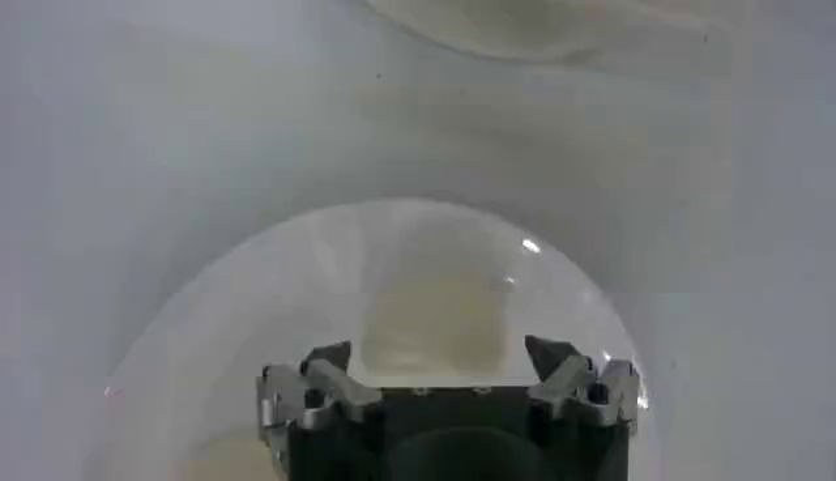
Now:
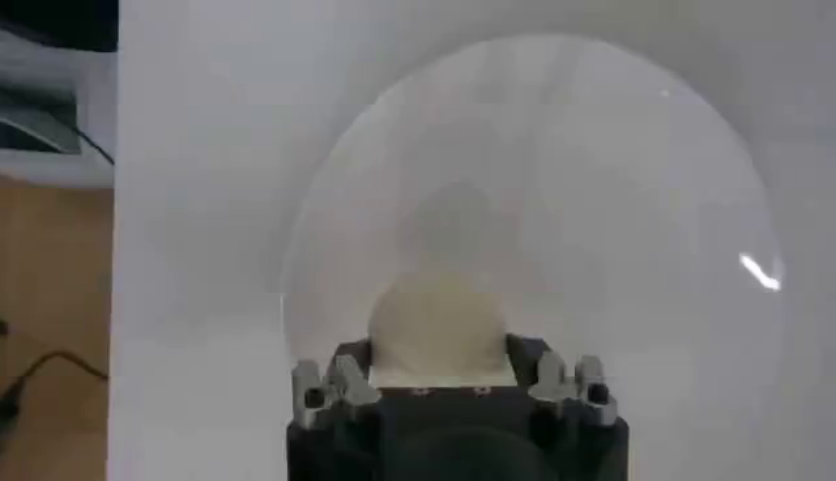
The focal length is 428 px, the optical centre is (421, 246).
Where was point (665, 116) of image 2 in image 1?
[535, 282]
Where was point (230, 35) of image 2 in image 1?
[56, 172]
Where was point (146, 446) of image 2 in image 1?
out of view
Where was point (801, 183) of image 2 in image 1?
[682, 339]
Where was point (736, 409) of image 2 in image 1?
out of view
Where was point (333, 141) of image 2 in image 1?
[171, 293]
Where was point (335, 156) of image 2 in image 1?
[153, 327]
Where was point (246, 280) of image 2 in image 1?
[49, 453]
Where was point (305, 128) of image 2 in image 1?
[138, 278]
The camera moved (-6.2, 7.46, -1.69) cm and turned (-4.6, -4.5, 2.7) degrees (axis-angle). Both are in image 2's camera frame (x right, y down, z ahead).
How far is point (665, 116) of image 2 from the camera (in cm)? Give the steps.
Match in image 1: (535, 282)
Lens distortion: small
Without the rotation = (535, 282) rotated by (4.6, 4.5, -2.7) degrees = (572, 242)
Disparity in y = 242 − 116 = 126 px
Pixels from centre = 242 − 246 = -4 px
Depth = (focal length × move down − pixels from centre × move ahead) ÷ disparity = (428 × 7.46 − (-4) × (-1.69)) ÷ 126 = (3192.88 − 6.76) ÷ 126 = 3186.12 ÷ 126 = 25.3 cm
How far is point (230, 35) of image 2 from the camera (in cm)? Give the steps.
Match in image 1: (56, 172)
Lens distortion: small
Without the rotation = (56, 172) rotated by (4.6, 4.5, -2.7) degrees = (102, 158)
Disparity in x = 102 − 230 = -128 px
Pixels from centre = 102 − 421 = -319 px
Depth = (focal length × move right − pixels from centre × move ahead) ÷ disparity = (428 × (-6.2) − (-319) × (-1.69)) ÷ (-128) = (-2653.6 − 539.11) ÷ (-128) = -3192.71 ÷ (-128) = 24.9 cm
